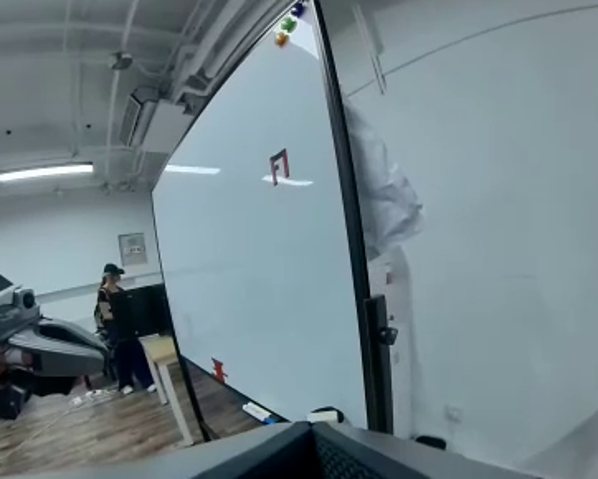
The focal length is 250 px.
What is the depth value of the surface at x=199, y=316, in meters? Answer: 0.874 m
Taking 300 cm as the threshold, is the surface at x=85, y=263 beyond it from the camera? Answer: Yes
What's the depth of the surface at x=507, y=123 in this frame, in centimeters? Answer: 83.8 cm
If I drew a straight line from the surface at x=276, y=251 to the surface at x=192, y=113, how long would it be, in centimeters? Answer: 269.6 cm
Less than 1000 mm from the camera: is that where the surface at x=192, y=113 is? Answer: No
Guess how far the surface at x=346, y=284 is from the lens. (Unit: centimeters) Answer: 37.3 cm
